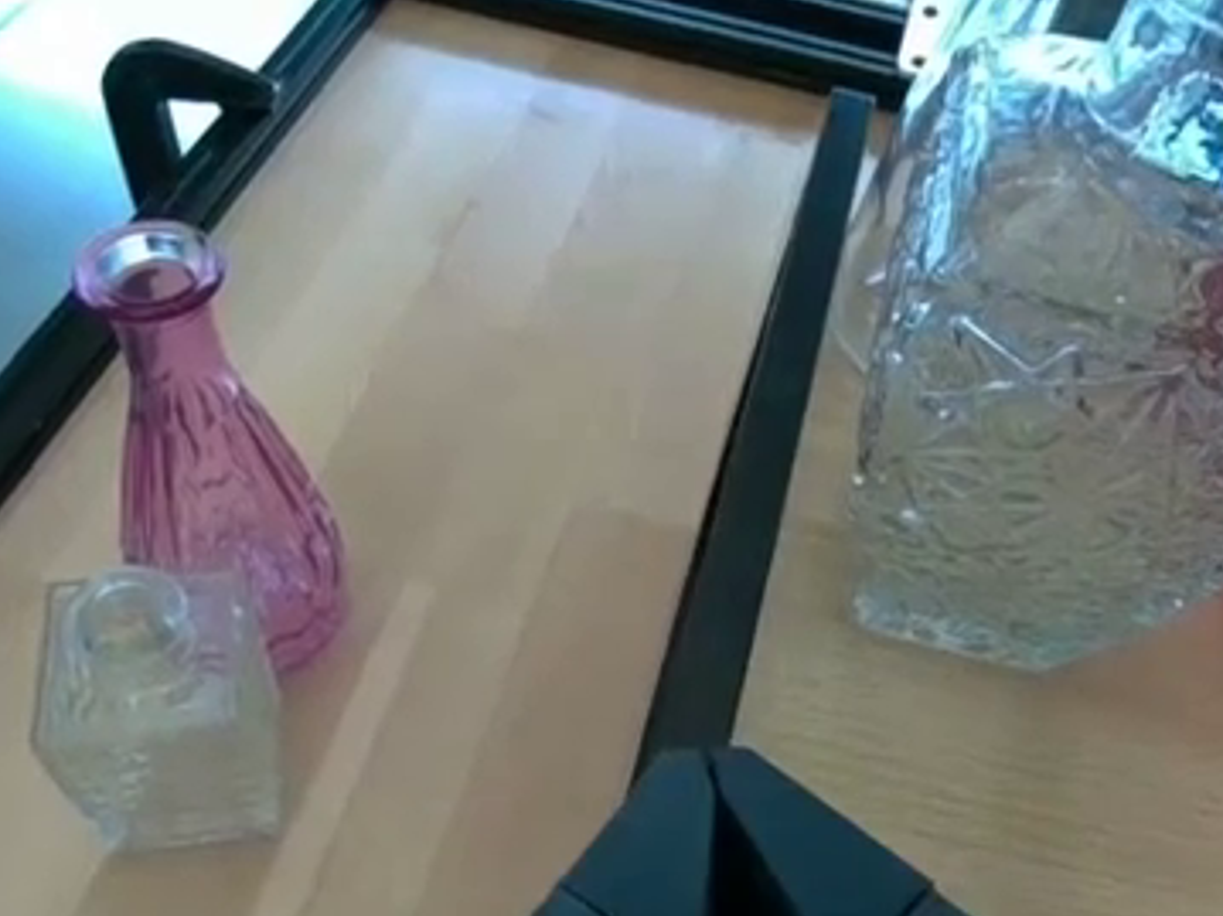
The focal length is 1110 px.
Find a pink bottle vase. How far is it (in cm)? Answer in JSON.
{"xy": [206, 454], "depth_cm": 30.1}
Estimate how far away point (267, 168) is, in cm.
51.2
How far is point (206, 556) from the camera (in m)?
0.32
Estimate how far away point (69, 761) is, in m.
0.28
